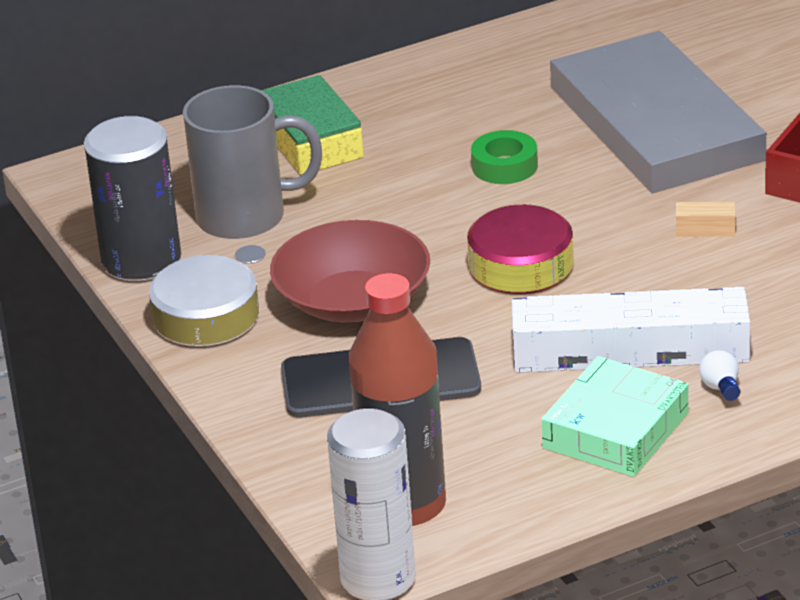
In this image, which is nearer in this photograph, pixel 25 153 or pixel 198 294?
pixel 198 294

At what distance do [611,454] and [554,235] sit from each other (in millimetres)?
263

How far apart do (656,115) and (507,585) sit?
567 mm

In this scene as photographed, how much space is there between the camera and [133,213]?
2344 millimetres

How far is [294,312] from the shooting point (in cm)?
233.7

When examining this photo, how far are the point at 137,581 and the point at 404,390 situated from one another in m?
0.930

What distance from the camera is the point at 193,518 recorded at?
2.896 m

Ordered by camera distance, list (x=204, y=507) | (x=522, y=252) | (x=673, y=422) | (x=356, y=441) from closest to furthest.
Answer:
(x=356, y=441), (x=673, y=422), (x=522, y=252), (x=204, y=507)

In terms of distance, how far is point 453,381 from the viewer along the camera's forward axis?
2.234 meters

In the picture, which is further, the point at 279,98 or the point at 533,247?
the point at 279,98

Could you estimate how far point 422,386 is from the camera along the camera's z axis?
2.045m

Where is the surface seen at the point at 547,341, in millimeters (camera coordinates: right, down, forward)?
(112, 32, 2235)

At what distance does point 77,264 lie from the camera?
241.3 cm

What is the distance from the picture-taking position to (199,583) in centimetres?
294.3

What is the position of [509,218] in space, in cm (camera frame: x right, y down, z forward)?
(8.8, -6.6, 236.5)

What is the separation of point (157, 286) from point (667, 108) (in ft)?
1.582

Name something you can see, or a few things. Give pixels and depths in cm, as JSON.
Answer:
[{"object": "bowl", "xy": [344, 266], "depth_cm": 237.4}]

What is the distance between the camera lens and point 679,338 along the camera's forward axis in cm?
223.2
